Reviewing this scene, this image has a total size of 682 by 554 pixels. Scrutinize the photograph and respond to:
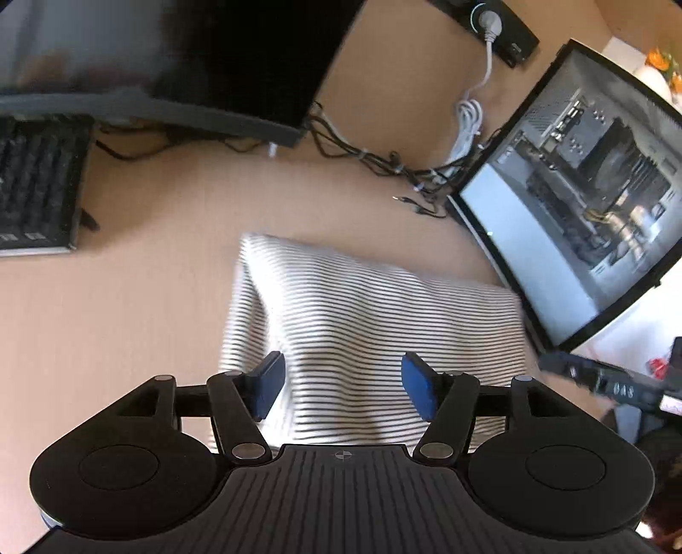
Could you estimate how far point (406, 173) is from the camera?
1.674 ft

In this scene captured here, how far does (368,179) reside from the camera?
0.466m

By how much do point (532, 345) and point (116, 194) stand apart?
52.7 cm

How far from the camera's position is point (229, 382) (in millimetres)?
94

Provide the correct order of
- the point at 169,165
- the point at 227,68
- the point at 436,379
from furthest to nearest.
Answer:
the point at 169,165 > the point at 227,68 > the point at 436,379

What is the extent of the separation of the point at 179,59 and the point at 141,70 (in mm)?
33

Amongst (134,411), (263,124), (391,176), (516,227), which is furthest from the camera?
(391,176)

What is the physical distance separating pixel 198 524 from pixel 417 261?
37.6 centimetres

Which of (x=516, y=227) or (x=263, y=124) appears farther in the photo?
(x=516, y=227)

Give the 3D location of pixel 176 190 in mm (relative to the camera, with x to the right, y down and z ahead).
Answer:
(-159, -96, 279)

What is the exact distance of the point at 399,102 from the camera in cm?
43.7

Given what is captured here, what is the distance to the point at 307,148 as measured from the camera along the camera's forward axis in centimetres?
44.0

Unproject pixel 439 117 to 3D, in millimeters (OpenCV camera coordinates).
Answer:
(171, -288, 470)

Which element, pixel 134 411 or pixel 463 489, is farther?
pixel 134 411

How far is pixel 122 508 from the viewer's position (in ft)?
0.127

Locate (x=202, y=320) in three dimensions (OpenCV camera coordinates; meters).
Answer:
(-0.097, 0.023, 0.217)

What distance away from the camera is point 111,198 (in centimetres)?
23.4

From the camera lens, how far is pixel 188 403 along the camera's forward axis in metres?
0.087

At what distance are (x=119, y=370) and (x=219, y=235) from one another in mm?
149

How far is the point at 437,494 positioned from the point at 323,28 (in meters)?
0.275

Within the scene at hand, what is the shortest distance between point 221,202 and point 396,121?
324 millimetres

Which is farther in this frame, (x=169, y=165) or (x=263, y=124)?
(x=169, y=165)

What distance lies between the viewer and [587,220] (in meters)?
0.330
